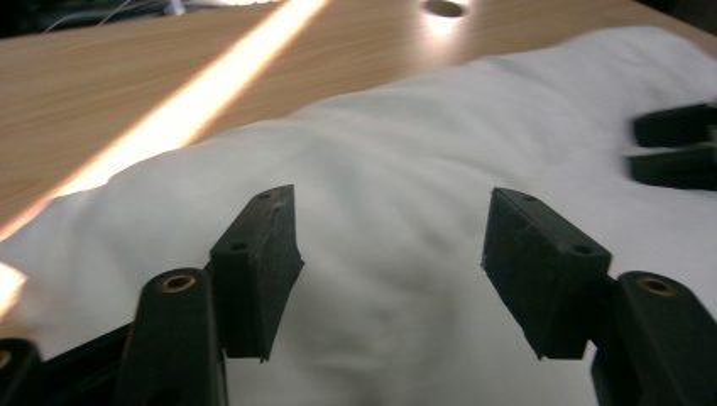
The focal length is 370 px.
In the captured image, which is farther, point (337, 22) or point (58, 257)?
point (337, 22)

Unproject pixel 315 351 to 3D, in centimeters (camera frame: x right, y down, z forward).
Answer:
(-1.9, 6.4, 15.8)

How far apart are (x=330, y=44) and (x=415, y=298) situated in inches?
10.36

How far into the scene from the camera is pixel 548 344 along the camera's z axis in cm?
7.5

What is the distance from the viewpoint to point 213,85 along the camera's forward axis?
29.2cm

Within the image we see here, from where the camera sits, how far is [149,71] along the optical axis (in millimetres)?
299

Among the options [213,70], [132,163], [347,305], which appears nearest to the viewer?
[347,305]

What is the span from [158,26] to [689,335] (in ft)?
1.40

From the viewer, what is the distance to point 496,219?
99 millimetres

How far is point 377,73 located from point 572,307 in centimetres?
27.6

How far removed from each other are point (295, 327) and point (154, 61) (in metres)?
0.27

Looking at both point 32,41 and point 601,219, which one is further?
point 32,41

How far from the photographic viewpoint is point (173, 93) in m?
0.28

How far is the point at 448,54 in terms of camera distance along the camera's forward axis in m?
0.34

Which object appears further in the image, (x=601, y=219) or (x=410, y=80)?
(x=410, y=80)

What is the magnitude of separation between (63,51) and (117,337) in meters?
0.36

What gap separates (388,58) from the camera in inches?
13.02

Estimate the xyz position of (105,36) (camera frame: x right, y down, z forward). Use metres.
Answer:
(-0.232, -0.153, 0.334)

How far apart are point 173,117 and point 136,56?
0.332ft

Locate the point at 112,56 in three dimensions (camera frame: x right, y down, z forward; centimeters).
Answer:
(-21.2, -12.6, 31.3)

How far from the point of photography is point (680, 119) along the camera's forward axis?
0.24 metres

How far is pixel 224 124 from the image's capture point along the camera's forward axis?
26.1 cm

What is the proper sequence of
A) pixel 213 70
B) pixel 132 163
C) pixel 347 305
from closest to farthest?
pixel 347 305
pixel 132 163
pixel 213 70
